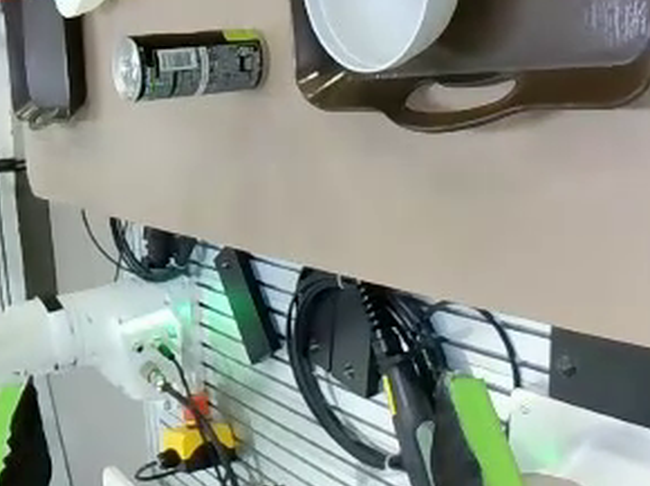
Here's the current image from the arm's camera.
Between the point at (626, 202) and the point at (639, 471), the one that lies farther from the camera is the point at (639, 471).
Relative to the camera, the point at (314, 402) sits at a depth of 90 centimetres.
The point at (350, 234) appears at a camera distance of 59 centimetres.
